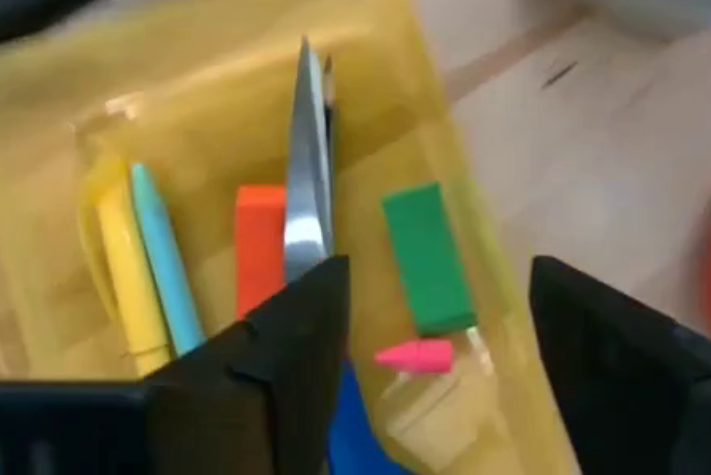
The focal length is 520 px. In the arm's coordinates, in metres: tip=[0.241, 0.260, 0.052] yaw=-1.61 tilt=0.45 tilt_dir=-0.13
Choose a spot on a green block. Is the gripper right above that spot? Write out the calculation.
Green block: at (424, 255)
Where the gripper would land: (427, 269)
Offset right in the image ~ -0.001 m
Offset up in the image ~ 0.004 m
Image right, in the arm's axes = (cos(yaw), sin(yaw)) = (cos(-1.61), sin(-1.61)) = (-0.039, -0.999)
Image up, in the arm's axes = (-sin(yaw), cos(yaw)) = (0.999, -0.039)
Move = offset right * image right + offset up * image up = -0.001 * (-0.039, -0.999) + 0.004 * (0.999, -0.039) = (0.004, 0.001) m
Target = tip + move = (0.241, 0.260) + (0.004, 0.001) = (0.245, 0.261) m
Distance to move = sqrt(0.004**2 + 0.001**2) = 0.004 m
Lined up (within 0.02 m)? 0.004 < 0.02, so yes
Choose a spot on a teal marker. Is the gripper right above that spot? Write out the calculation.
Teal marker: at (166, 259)
Where the gripper would land: (427, 269)
Offset right in the image ~ -0.081 m
Offset up in the image ~ 0.004 m
Image right, in the arm's axes = (cos(yaw), sin(yaw)) = (cos(-1.61), sin(-1.61)) = (-0.039, -0.999)
Image up, in the arm's axes = (-sin(yaw), cos(yaw)) = (0.999, -0.039)
Move = offset right * image right + offset up * image up = -0.081 * (-0.039, -0.999) + 0.004 * (0.999, -0.039) = (0.007, 0.081) m
Target = tip + move = (0.241, 0.260) + (0.007, 0.081) = (0.248, 0.341) m
Distance to move = sqrt(0.007**2 + 0.081**2) = 0.081 m
Lined up (within 0.02 m)? 0.081 >= 0.02, so no
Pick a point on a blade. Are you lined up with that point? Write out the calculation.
Blade: at (310, 226)
Where the gripper would land: (427, 269)
Offset right in the image ~ -0.036 m
Offset up in the image ~ 0.014 m
Image right, in the arm's axes = (cos(yaw), sin(yaw)) = (cos(-1.61), sin(-1.61)) = (-0.039, -0.999)
Image up, in the arm's axes = (-sin(yaw), cos(yaw)) = (0.999, -0.039)
Move = offset right * image right + offset up * image up = -0.036 * (-0.039, -0.999) + 0.014 * (0.999, -0.039) = (0.015, 0.035) m
Target = tip + move = (0.241, 0.260) + (0.015, 0.035) = (0.256, 0.295) m
Distance to move = sqrt(0.015**2 + 0.035**2) = 0.038 m
Lined up (within 0.02 m)? 0.038 >= 0.02, so no
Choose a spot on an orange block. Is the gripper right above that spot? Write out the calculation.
Orange block: at (259, 245)
Where the gripper would land: (427, 269)
Offset right in the image ~ -0.052 m
Offset up in the image ~ 0.008 m
Image right, in the arm's axes = (cos(yaw), sin(yaw)) = (cos(-1.61), sin(-1.61)) = (-0.039, -0.999)
Image up, in the arm's axes = (-sin(yaw), cos(yaw)) = (0.999, -0.039)
Move = offset right * image right + offset up * image up = -0.052 * (-0.039, -0.999) + 0.008 * (0.999, -0.039) = (0.010, 0.052) m
Target = tip + move = (0.241, 0.260) + (0.010, 0.052) = (0.251, 0.312) m
Distance to move = sqrt(0.010**2 + 0.052**2) = 0.053 m
Lined up (within 0.02 m)? 0.053 >= 0.02, so no
